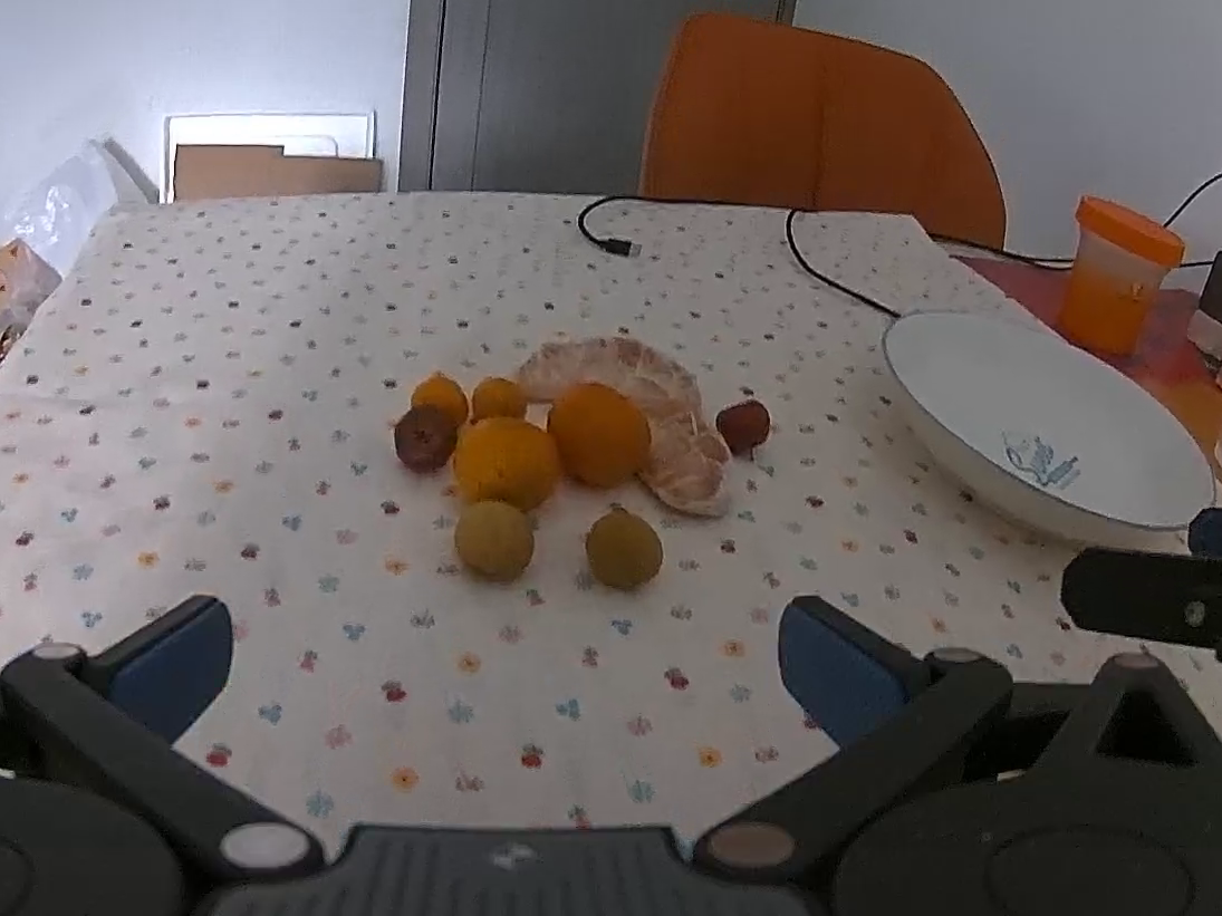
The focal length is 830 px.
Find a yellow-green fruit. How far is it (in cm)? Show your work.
Pixel: (496, 545)
Endpoints: (457, 527), (531, 552)
Size in the image = √((531 - 457)² + (552 - 527)²) = 78 px
Actual size ≈ 2.7 cm
Depth = focal length · actual size / size in the image = 830 · 2.7 / 78 = 28.7 cm
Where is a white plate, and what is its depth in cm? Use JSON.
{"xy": [1035, 423], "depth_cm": 41.7}
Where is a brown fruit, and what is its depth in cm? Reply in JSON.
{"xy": [421, 433], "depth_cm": 33.3}
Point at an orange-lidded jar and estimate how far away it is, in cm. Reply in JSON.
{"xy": [1128, 252], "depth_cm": 51.6}
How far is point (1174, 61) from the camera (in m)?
0.794
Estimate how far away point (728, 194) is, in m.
0.840
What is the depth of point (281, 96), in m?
1.684
